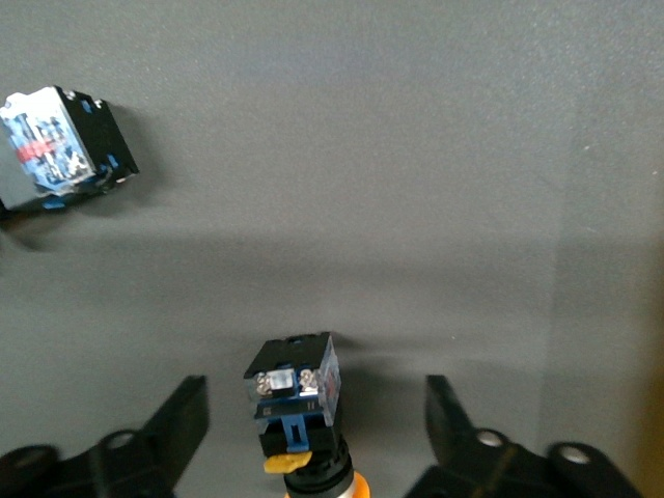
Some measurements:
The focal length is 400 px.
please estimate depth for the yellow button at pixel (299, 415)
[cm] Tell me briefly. The z-distance from the camera to the yellow button at pixel (299, 415) is 14.3 cm.
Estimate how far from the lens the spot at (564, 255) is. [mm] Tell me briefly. The distance between the lens and the spot at (564, 255) is 166 mm.
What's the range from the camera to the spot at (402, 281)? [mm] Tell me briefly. The spot at (402, 281) sits 173 mm from the camera.
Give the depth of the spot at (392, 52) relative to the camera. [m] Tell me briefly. In camera coordinates, the spot at (392, 52) has a depth of 0.155 m.
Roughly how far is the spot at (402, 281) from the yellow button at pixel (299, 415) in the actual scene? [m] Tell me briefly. Going straight from the spot at (402, 281) to the yellow button at pixel (299, 415) covers 0.069 m.
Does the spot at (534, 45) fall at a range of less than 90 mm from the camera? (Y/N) N
